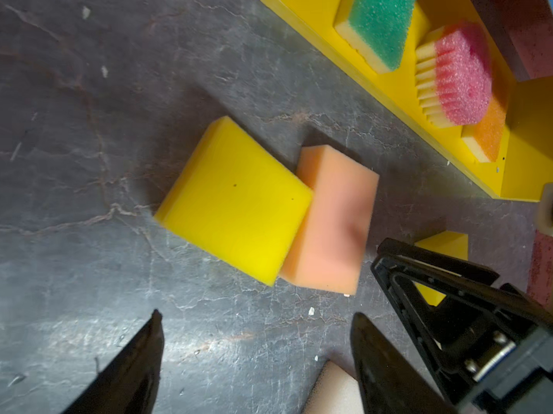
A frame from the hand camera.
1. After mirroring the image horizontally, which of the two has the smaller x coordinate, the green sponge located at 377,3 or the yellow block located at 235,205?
The green sponge.
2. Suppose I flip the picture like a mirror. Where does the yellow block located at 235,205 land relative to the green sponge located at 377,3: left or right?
Right.
